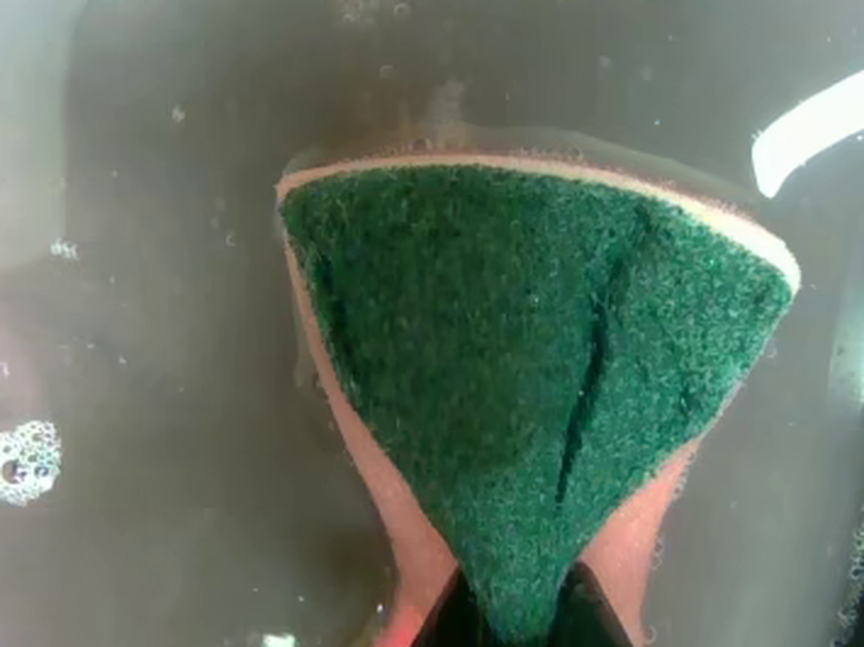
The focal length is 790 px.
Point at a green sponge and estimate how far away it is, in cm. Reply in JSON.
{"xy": [546, 312], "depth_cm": 8.0}
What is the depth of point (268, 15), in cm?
9.2
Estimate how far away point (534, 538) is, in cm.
8.0
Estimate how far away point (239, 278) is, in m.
0.098
